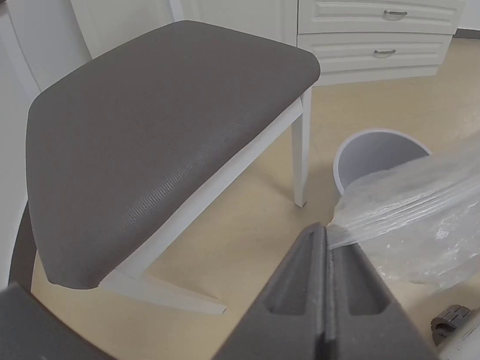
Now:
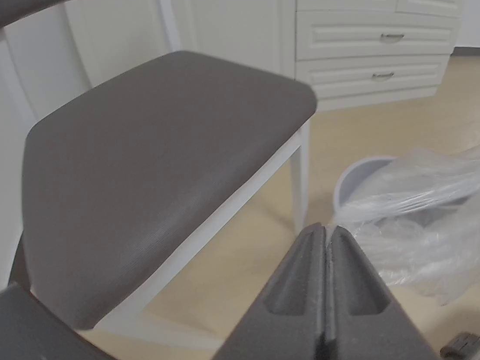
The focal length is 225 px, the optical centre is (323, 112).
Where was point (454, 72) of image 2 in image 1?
[456, 53]
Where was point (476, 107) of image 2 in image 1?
[475, 90]
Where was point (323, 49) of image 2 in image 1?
[326, 23]
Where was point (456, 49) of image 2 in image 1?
[459, 31]
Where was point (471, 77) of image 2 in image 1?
[473, 60]
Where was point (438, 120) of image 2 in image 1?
[437, 100]
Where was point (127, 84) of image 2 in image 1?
[131, 53]
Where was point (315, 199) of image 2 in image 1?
[314, 169]
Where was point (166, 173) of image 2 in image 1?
[171, 132]
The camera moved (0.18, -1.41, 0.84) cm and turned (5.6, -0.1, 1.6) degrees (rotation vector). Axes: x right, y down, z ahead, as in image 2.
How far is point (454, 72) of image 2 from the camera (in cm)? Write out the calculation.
Match in image 1: (456, 53)
Lens distortion: too large to triangulate
Depth ≈ 151.1 cm
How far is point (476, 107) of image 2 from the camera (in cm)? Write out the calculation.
Match in image 1: (475, 90)
Lens distortion: too large to triangulate
Depth ≈ 112.8 cm
